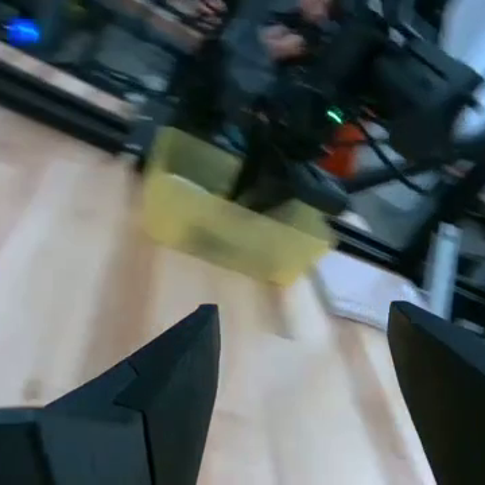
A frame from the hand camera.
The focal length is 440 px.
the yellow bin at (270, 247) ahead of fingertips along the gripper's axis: 0.291 metres
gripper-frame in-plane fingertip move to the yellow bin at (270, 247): left by 0.006 metres, down by 0.086 metres
